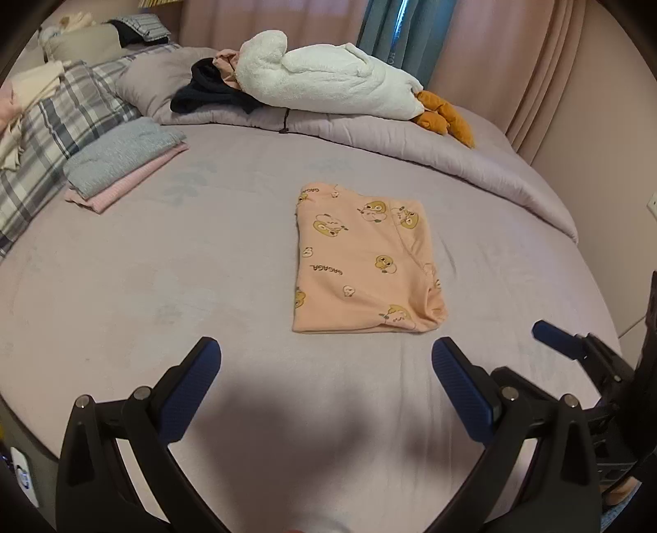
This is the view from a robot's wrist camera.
Comparing the point at (243, 88) with the point at (393, 67), the object at greater depth is the point at (393, 67).
distance from the point at (184, 214) to the point at (165, 114) is roughly 0.42 m
Judging by eye, the point at (165, 114) is 0.45 m from the camera.
The estimated distance from the point at (361, 247) to the point at (243, 88) is 0.45 m.
